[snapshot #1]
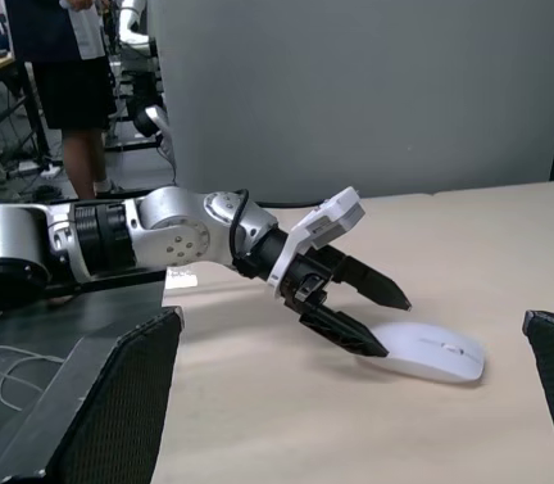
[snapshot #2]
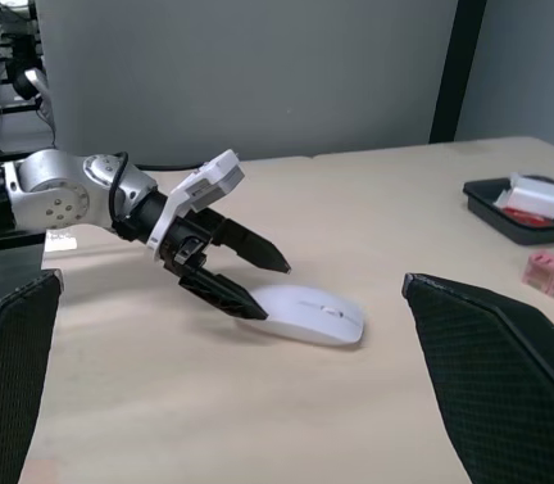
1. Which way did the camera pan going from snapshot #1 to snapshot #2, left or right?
right
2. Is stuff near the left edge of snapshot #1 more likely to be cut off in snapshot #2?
yes
